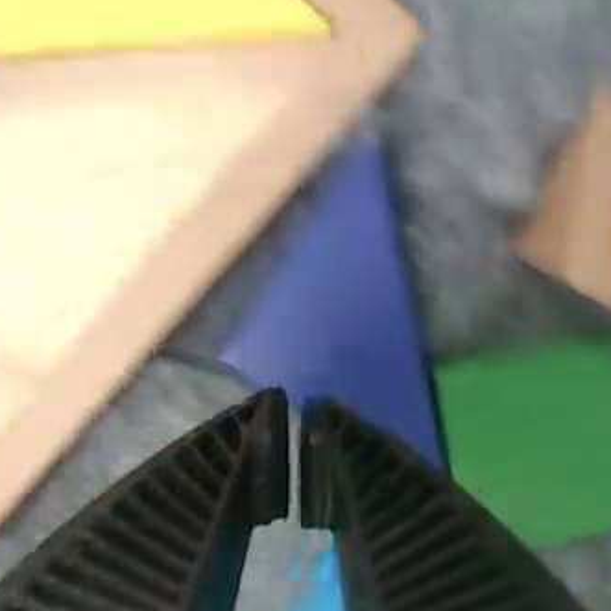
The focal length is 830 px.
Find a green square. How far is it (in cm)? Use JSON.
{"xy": [543, 438], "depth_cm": 15.0}
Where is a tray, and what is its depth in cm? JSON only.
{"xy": [349, 39], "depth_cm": 14.2}
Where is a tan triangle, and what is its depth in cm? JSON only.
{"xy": [587, 205], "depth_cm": 14.2}
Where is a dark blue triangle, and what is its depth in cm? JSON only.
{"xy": [342, 303], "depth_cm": 14.5}
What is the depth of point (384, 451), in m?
0.116
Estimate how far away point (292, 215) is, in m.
0.149
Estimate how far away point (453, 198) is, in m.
0.151
